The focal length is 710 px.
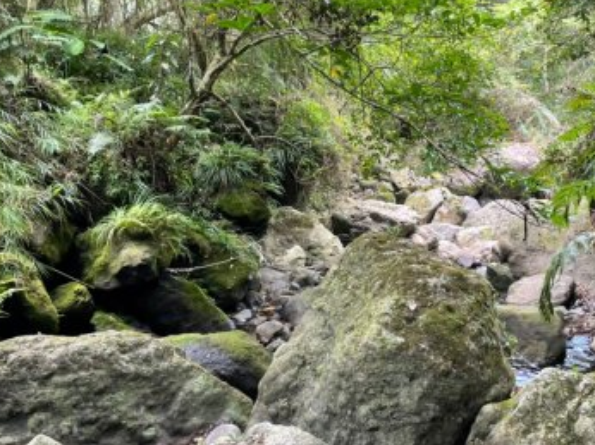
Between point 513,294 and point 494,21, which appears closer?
point 494,21

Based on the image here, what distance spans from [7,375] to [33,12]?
5.63 m

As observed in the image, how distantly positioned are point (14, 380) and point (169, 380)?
77 cm

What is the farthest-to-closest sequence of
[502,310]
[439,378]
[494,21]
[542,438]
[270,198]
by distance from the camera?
1. [270,198]
2. [502,310]
3. [494,21]
4. [439,378]
5. [542,438]

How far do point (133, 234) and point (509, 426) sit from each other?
4.58 m

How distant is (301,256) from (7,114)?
136 inches

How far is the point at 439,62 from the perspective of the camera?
18.7ft

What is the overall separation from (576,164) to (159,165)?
4.36 meters

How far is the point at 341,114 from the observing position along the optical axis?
34.9ft

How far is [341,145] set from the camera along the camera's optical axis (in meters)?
10.00

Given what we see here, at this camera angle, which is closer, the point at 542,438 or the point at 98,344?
the point at 542,438

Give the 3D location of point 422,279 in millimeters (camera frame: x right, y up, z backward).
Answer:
(584, -265, -3285)

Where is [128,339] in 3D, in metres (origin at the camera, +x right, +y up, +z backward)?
(-0.95, -0.66, -4.17)

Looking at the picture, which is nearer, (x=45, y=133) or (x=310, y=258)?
(x=45, y=133)

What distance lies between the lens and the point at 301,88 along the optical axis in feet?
34.5

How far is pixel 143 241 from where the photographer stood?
21.4 ft

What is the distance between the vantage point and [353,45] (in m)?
5.47

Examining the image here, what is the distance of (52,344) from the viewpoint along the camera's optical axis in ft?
13.3

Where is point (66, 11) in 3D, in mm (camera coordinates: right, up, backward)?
(-3227, 2984, -10324)

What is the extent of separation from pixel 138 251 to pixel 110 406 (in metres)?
2.51

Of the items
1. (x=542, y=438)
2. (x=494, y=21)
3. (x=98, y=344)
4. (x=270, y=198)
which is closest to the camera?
(x=542, y=438)

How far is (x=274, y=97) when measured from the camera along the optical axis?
32.4ft

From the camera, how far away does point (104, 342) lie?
4.10 m
